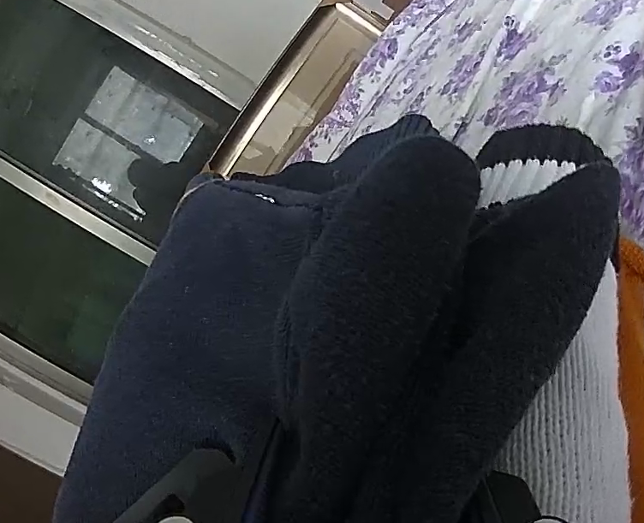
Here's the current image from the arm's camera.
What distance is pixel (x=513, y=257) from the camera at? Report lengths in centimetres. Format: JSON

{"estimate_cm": 10.7}

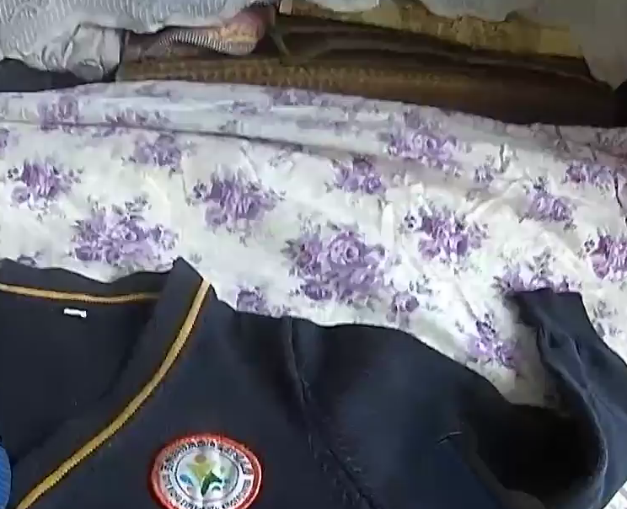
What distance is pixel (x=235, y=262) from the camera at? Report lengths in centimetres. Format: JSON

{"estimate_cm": 35.7}

